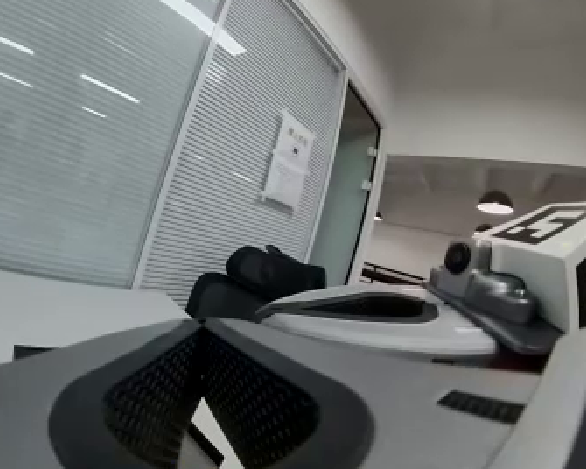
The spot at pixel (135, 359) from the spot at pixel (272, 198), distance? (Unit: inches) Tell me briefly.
That's roughly 52.6 inches.

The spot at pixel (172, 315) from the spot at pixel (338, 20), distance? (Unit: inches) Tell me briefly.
That's roughly 86.6 inches.

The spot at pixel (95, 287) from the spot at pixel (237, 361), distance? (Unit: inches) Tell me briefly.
That's roughly 33.9 inches.

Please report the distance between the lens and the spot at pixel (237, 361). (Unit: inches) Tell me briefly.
The depth is 3.7 inches.

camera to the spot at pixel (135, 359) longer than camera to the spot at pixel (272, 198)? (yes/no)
No

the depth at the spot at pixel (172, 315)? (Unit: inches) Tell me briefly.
That's 30.5 inches.

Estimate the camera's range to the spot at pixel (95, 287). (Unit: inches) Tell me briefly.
I'd say 27.5 inches.

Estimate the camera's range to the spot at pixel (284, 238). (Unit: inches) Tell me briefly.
Roughly 61.9 inches from the viewpoint.

